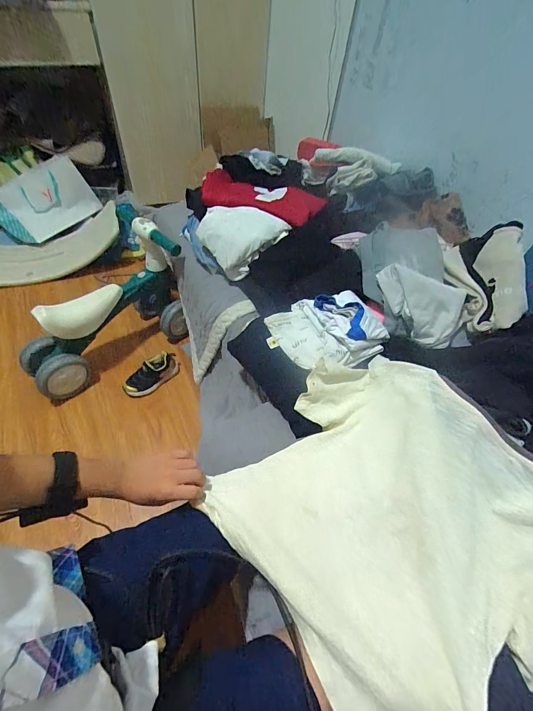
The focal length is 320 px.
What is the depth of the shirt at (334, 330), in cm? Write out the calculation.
Edges: (286, 355), (372, 310)
True size across the view ≈ 19.2 cm
Size in the image = √((372 - 286)² + (355 - 310)²) = 97 px
Depth = focal length × true size / size in the image = 320 × 19.2 / 97 = 63.3 cm
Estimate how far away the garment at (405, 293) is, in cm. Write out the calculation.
Edges: (382, 225), (441, 348)
True size across the view ≈ 28.5 cm
Size in the image = √((441 - 382)² + (348 - 225)²) = 136 px
Depth = focal length × true size / size in the image = 320 × 28.5 / 136 = 67.1 cm
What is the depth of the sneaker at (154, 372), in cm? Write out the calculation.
Edges: (125, 393), (175, 356)
True size across the view ≈ 20.3 cm
Size in the image = √((175 - 125)² + (393 - 356)²) = 62 px
Depth = focal length × true size / size in the image = 320 × 20.3 / 62 = 104.8 cm
